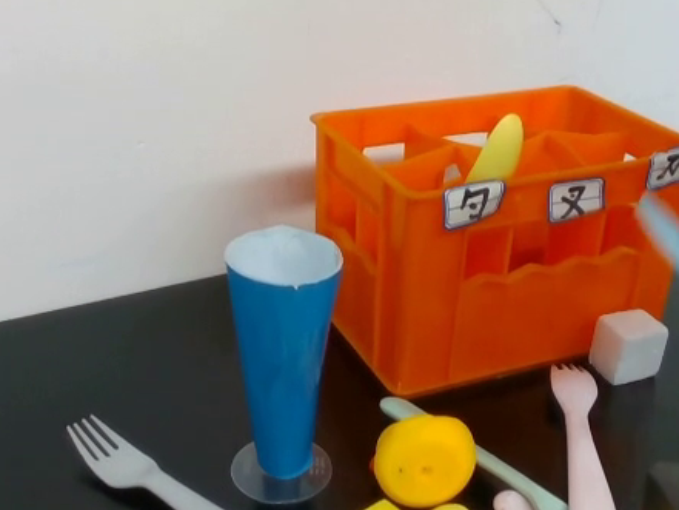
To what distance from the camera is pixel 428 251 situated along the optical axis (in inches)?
19.62

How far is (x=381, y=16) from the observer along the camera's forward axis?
0.637 m

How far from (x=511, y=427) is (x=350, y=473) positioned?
0.102 metres

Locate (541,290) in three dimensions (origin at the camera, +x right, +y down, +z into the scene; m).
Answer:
(0.118, 0.021, 0.542)

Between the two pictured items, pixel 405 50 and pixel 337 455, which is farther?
pixel 405 50

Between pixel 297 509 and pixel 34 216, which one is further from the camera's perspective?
pixel 34 216

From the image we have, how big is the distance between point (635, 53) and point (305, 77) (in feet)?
0.996

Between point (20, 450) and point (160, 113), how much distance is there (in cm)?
22.4

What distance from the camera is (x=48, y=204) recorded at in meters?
0.581

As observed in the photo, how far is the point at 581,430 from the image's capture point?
20.03 inches

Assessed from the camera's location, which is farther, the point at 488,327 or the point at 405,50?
the point at 405,50

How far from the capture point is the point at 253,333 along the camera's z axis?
42.7 centimetres

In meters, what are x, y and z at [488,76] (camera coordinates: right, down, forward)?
(0.112, -0.134, 0.706)

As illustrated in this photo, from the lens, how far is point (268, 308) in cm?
41.4

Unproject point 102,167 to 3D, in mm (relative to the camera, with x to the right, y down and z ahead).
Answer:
(-148, -55, 588)

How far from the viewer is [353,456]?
0.494 metres

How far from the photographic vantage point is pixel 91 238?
1.984 ft

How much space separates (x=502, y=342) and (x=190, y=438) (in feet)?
0.626

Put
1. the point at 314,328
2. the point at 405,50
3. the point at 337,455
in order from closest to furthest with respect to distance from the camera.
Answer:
the point at 314,328, the point at 337,455, the point at 405,50

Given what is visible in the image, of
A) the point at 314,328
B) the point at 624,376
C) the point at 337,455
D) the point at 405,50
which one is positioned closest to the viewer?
the point at 314,328

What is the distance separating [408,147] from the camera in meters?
0.614

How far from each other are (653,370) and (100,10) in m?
0.391

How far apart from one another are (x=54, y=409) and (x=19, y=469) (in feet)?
0.170
